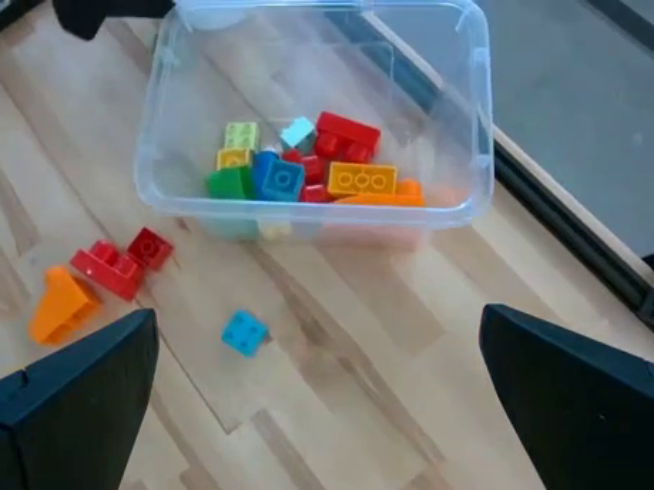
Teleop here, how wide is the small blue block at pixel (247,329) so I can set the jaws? 3.6 cm
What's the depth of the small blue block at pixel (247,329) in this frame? 43.1 cm
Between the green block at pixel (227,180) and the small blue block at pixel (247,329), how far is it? 14.1 cm
